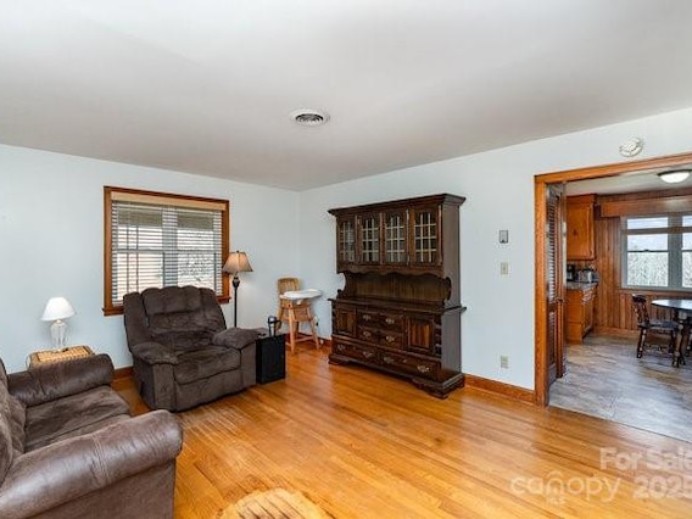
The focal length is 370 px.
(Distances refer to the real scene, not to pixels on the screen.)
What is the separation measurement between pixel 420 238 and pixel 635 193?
14.5ft

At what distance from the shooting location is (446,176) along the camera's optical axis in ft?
13.2

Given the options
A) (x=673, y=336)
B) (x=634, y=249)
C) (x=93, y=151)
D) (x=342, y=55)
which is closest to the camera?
(x=342, y=55)

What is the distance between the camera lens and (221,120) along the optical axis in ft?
9.03

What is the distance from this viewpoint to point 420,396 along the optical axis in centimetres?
355

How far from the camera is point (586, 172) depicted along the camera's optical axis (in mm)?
3108

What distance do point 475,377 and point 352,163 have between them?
260 cm

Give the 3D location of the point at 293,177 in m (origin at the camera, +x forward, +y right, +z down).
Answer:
(4.73, -0.68, -1.06)

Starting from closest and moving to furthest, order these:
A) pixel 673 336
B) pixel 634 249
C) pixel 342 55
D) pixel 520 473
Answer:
pixel 342 55, pixel 520 473, pixel 673 336, pixel 634 249

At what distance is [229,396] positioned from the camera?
11.6ft

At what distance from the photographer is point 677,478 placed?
230 cm

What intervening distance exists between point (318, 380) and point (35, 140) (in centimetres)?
348

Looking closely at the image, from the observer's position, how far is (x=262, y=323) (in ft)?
17.4

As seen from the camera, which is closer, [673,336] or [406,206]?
[406,206]

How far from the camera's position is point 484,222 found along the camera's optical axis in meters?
3.73

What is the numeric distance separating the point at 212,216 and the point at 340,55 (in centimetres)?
337

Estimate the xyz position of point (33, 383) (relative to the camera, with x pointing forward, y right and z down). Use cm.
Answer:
(228, -198, 78)

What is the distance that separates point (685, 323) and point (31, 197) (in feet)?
24.1

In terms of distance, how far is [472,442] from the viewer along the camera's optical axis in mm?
2690

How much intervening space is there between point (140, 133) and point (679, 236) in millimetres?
7453

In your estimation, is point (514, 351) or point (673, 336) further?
point (673, 336)

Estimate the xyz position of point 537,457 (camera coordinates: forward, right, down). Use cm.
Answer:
(251, 128, 133)

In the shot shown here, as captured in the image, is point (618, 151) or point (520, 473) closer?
point (520, 473)
